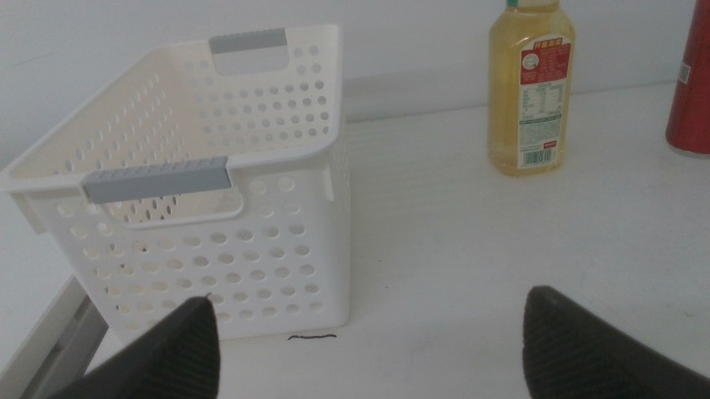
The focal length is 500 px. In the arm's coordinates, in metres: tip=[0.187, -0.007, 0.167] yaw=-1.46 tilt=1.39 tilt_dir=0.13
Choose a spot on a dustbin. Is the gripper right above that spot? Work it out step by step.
Dustbin: pixel (266, 211)
Spot straight below the gripper: below the picture
Gap right in the picture: about -0.055 m
Gap up in the picture: about 0.135 m
Picture right, in the arm's axes = (cos(yaw), sin(yaw)) = (cos(-1.46), sin(-1.46)) = (0.111, -0.994)
Picture up, in the arm's axes = (-sin(yaw), cos(yaw)) = (0.994, 0.111)
Move = gap right * picture right + gap up * picture up = -0.055 * (0.111, -0.994) + 0.135 * (0.994, 0.111) = (0.128, 0.070) m
New position = tip + move = (0.187, -0.007) + (0.128, 0.070) = (0.315, 0.063) m
Length of the move = sqrt(0.128^2 + 0.070^2) = 0.146 m
Lined up (within 0.02 m)? 0.146 >= 0.02, so no
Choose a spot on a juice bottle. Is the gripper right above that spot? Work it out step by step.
Juice bottle: pixel (533, 95)
Spot straight below the gripper: below the picture
Gap right in the picture: about 0.135 m
Gap up in the picture: about 0.303 m
Picture right, in the arm's axes = (cos(yaw), sin(yaw)) = (cos(-1.46), sin(-1.46)) = (0.111, -0.994)
Picture up, in the arm's axes = (-sin(yaw), cos(yaw)) = (0.994, 0.111)
Move = gap right * picture right + gap up * picture up = 0.135 * (0.111, -0.994) + 0.303 * (0.994, 0.111) = (0.316, -0.101) m
New position = tip + move = (0.187, -0.007) + (0.316, -0.101) = (0.503, -0.108) m
Length of the move = sqrt(0.316^2 + (-0.101)^2) = 0.332 m
Lined up (within 0.02 m)? 0.332 >= 0.02, so no
